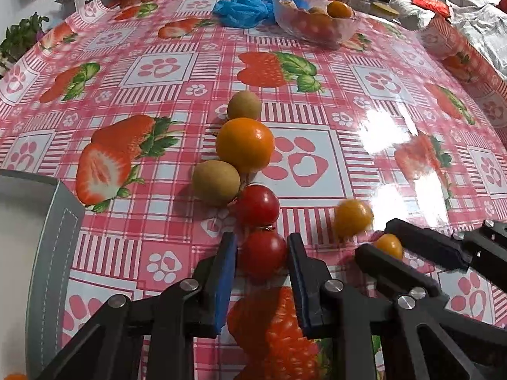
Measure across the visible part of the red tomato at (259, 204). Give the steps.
Real size ~ 2.5 cm
Edge pixels: (233, 210), (278, 201)
Apparent size = sqrt((278 - 233)**2 + (210 - 201)**2) = 46 px
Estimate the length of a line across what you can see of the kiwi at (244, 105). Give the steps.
Real size ~ 2.5 cm
Edge pixels: (227, 105), (262, 105)
Apparent size = 262 - 227 = 35 px
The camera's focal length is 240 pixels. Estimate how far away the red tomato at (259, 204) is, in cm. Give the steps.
Depth = focal length * real size / apparent size = 240 * 2.5 / 46 = 13.0 cm
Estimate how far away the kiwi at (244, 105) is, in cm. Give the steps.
Depth = focal length * real size / apparent size = 240 * 2.5 / 35 = 17.1 cm
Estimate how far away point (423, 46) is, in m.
0.38
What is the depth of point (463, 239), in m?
0.09
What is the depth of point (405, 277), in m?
0.09
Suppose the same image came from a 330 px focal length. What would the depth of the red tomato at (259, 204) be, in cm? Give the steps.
Depth = focal length * real size / apparent size = 330 * 2.5 / 46 = 17.9 cm
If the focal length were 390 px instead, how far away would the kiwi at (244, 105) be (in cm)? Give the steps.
Depth = focal length * real size / apparent size = 390 * 2.5 / 35 = 27.9 cm
